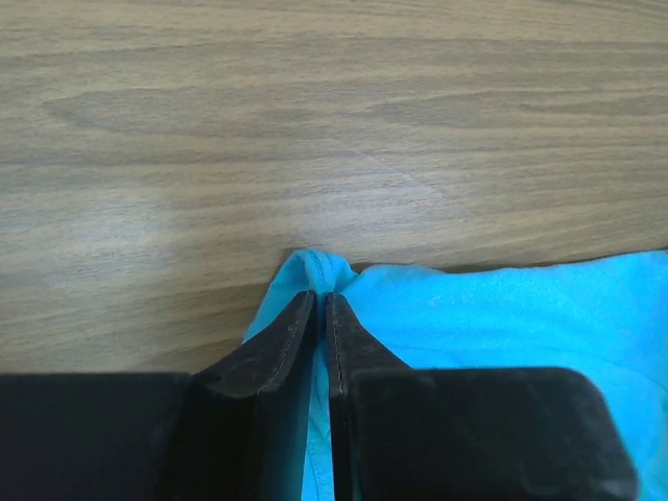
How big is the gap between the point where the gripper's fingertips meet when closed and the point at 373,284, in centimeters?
2.5

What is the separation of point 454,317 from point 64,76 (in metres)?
0.169

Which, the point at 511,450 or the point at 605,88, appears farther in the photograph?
the point at 605,88

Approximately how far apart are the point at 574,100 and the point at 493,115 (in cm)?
4.8

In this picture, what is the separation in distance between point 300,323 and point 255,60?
0.330 ft

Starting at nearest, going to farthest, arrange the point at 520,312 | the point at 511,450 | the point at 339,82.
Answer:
the point at 511,450
the point at 339,82
the point at 520,312

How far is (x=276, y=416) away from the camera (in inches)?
2.38

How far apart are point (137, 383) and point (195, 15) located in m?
0.148

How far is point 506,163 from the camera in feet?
0.617

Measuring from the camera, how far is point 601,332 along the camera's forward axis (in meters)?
0.205

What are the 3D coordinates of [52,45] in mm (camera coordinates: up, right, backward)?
(68, -92, -130)

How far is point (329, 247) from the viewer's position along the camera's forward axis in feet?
0.548

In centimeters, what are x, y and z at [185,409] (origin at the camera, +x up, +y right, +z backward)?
(-1.3, -1.3, -3.5)

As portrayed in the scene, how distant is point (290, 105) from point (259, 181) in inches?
1.22

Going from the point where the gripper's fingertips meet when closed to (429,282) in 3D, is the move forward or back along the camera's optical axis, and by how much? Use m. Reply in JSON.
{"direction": "forward", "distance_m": 0.020}

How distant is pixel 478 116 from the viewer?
0.593 feet

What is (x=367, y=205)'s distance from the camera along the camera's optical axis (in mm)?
170

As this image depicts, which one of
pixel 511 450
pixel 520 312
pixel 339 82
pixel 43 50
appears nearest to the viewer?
pixel 511 450

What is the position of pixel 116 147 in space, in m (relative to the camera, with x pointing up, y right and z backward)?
(0.037, -0.076, -0.139)

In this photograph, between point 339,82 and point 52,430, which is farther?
point 339,82

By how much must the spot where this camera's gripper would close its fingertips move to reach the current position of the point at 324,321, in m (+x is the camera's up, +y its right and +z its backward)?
(-0.007, 0.001, 0.005)

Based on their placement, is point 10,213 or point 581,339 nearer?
point 10,213

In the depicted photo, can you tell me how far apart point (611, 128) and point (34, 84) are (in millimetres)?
248

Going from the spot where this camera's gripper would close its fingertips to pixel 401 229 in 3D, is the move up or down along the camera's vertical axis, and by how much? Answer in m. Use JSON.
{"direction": "up", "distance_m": 0.028}

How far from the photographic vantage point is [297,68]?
15.5cm

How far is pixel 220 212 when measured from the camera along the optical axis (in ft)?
0.500

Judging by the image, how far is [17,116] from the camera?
0.130 meters
